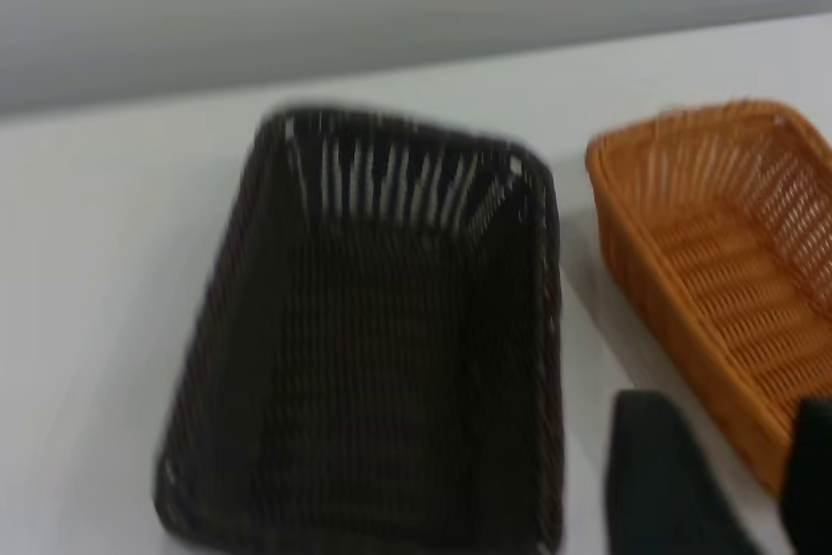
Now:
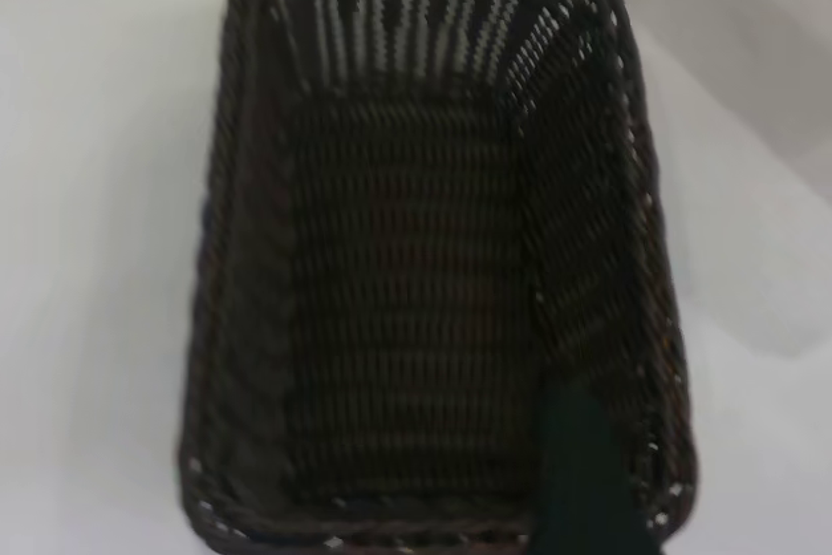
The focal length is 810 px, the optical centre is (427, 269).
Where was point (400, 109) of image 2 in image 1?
[380, 247]
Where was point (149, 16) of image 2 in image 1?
[192, 166]
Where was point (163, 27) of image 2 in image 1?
[202, 174]
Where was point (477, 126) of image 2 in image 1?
[441, 265]
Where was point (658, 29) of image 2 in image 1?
hidden
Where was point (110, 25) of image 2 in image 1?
[161, 170]
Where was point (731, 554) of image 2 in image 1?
out of view
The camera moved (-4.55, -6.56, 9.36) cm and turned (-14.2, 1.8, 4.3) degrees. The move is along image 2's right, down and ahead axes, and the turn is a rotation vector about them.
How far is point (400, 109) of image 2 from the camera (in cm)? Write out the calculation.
Match in image 1: (380, 247)
Lens distortion: small
With the camera's turn undone = (380, 247) rotated by (14.2, -1.8, -4.3) degrees = (343, 45)
Disparity in y = 45 - 109 = -64 px
Pixels from centre = 45 - 269 = -224 px
Depth = (focal length · move down - pixels from centre · move ahead) / disparity = (810 · (-6.56) - (-224) · 9.36) / (-64) = (-5313.6 - (-2096.64)) / (-64) = -3216.96 / (-64) = 50.3 cm
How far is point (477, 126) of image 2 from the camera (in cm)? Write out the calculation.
Match in image 1: (441, 265)
Lens distortion: small
With the camera's turn undone = (441, 265) rotated by (14.2, -1.8, -4.3) degrees = (407, 60)
Disparity in x = 407 - 477 = -70 px
Pixels from centre = 407 - 427 = -20 px
Depth = (focal length · move right - pixels from centre · move ahead) / disparity = (810 · (-4.55) - (-20) · 9.36) / (-70) = (-3685.5 - (-187.2)) / (-70) = -3498.3 / (-70) = 50.0 cm
